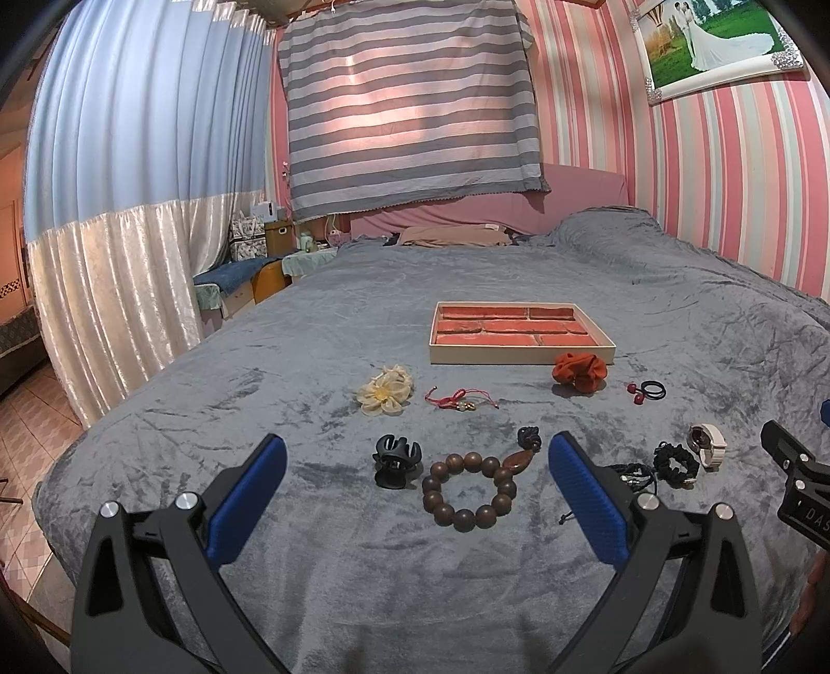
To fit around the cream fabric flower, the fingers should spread 85 mm.
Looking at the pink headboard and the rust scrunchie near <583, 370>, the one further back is the pink headboard.
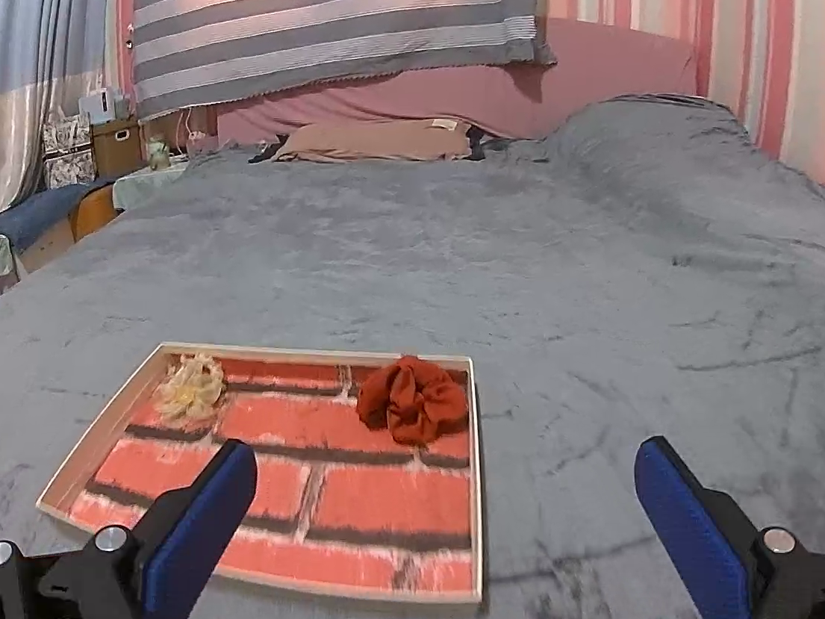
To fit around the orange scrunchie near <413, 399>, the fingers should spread 84 mm.
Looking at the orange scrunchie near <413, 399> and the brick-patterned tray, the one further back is the orange scrunchie.
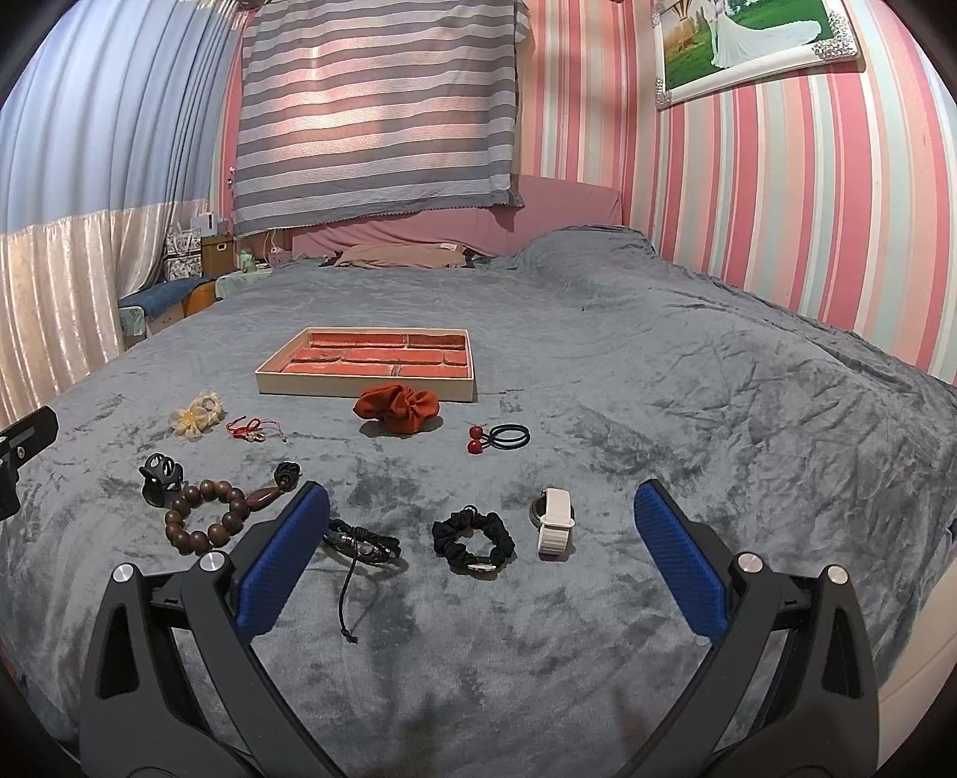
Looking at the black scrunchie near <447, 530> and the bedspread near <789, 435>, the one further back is the bedspread.
